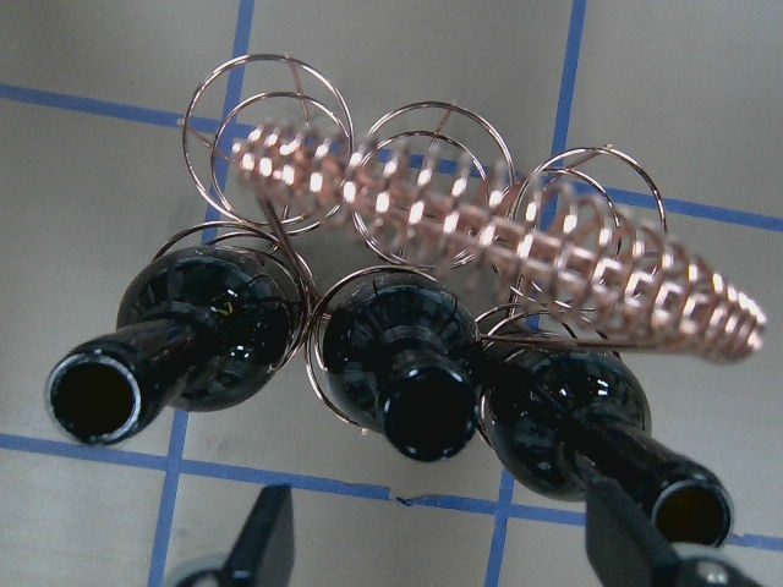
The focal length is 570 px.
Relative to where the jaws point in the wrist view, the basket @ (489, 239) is 2.9 inches up.
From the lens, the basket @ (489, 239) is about 3.6 inches away.
